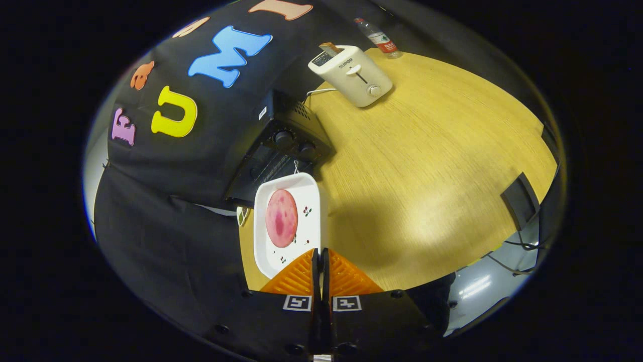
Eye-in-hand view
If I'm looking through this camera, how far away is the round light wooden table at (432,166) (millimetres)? 209mm
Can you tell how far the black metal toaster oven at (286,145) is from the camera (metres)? 0.301m
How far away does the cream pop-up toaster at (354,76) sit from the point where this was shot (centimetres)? 25.3cm
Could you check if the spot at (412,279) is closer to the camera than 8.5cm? No
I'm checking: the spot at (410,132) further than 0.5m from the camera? No
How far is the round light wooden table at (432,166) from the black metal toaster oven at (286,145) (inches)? 10.4in
